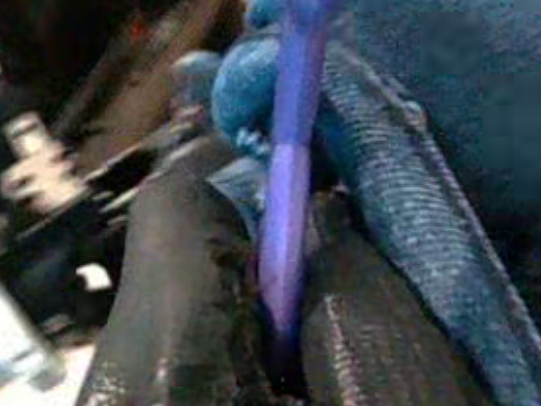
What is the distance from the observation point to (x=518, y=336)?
75 mm

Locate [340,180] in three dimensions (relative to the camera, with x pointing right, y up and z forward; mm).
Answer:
(7, 3, 89)

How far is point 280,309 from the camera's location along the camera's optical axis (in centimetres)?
7.2

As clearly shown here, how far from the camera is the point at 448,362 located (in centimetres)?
6.7

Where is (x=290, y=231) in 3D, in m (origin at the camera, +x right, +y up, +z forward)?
(0.002, -0.002, 0.072)

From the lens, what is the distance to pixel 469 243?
0.258ft

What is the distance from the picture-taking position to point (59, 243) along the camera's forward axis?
0.818ft

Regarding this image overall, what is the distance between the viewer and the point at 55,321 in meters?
0.26

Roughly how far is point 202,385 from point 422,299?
2.4cm

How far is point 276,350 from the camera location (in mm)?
73

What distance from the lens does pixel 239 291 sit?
0.227ft

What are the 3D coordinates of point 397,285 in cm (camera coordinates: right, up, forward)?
(1.1, -0.7, 7.4)

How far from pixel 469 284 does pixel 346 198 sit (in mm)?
16

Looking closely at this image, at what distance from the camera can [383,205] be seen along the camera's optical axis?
0.08 meters
